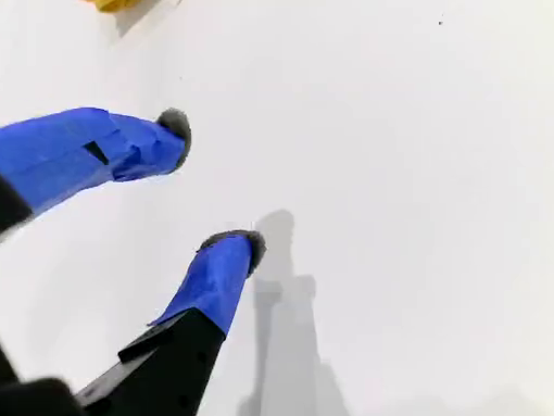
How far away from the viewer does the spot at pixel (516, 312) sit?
Roughly 11.5 centimeters from the viewpoint.
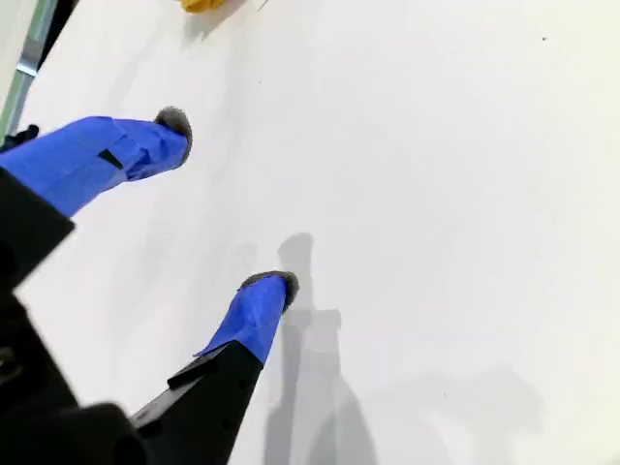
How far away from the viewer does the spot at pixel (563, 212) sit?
Roughly 11.9 centimeters from the viewpoint.
